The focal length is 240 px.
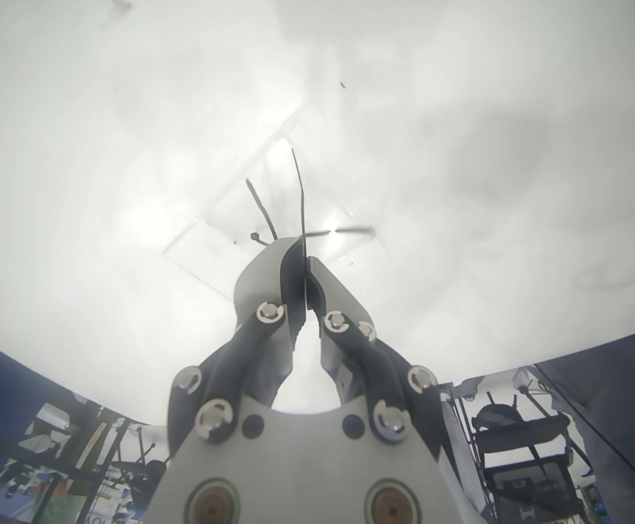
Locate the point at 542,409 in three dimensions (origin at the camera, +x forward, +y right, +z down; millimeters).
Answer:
(1470, 1600, 1007)

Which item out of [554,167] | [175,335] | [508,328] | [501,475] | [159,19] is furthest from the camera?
[501,475]

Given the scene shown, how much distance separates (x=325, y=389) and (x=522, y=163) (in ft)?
1.020

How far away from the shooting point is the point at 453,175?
0.442ft

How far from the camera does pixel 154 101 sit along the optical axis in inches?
4.80

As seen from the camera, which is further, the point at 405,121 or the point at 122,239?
the point at 122,239

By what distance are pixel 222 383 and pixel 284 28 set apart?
144mm

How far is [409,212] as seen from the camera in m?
0.151

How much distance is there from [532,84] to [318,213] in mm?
128

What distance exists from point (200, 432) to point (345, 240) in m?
0.138

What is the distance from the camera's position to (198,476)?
46 millimetres

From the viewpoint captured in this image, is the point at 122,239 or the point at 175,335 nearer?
the point at 122,239

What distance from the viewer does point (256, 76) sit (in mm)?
113

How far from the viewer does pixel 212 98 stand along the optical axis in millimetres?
120

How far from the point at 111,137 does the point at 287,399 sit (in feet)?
1.165

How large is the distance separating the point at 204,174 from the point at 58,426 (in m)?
2.739

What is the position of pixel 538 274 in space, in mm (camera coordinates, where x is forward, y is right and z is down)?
(176, 180, 10)

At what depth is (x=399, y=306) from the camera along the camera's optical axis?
0.676 feet

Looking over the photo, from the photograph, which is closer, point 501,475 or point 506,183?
point 506,183

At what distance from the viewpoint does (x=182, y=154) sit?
0.454ft

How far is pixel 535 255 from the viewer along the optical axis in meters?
0.165

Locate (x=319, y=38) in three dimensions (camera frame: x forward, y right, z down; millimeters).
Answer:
(102, 5, -101)

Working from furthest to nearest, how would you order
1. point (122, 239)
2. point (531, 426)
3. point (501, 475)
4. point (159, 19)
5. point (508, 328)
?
point (501, 475) > point (531, 426) > point (508, 328) > point (122, 239) > point (159, 19)
